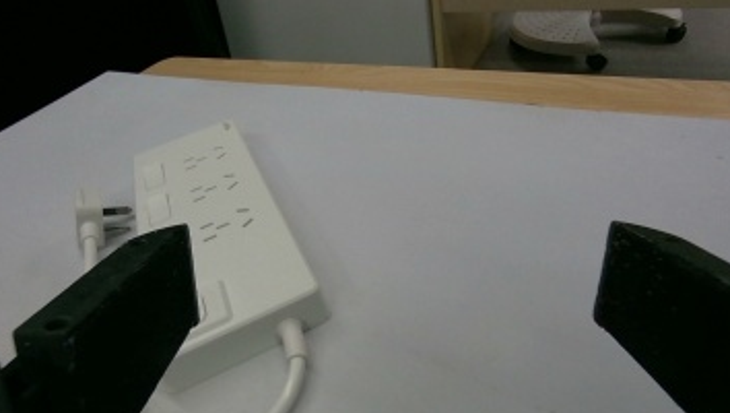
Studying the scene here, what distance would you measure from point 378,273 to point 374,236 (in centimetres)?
3.0

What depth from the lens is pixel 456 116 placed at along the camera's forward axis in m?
0.36

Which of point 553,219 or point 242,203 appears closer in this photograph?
point 553,219

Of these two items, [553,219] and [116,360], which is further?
[553,219]

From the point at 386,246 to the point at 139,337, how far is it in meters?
0.20

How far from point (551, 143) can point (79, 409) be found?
31.1 cm

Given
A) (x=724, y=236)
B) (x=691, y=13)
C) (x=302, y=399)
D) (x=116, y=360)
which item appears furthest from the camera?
(x=691, y=13)

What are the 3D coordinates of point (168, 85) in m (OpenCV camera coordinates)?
(-0.233, -0.143, 0.525)

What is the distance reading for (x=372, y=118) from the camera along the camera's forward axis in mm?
380

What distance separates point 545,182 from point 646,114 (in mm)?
108

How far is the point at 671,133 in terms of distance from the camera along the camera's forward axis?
29.7cm

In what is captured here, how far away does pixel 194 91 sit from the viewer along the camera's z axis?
0.49m

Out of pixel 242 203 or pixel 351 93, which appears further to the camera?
pixel 351 93

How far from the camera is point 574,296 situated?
21.5 cm

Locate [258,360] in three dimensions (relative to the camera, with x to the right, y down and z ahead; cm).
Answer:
(-5.2, 7.5, 21.8)

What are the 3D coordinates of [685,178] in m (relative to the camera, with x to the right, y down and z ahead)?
(0.187, -0.016, 0.264)

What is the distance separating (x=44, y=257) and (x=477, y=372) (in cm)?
30.3

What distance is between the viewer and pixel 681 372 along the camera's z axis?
3.03 inches

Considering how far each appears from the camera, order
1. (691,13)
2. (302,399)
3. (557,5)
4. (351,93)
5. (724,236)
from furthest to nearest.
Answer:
(691,13) > (557,5) > (351,93) > (724,236) > (302,399)

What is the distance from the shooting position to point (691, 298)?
0.245 ft

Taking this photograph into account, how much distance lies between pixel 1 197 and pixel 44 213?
0.08 meters

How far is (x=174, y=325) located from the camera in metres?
0.08

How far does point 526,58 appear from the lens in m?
1.67
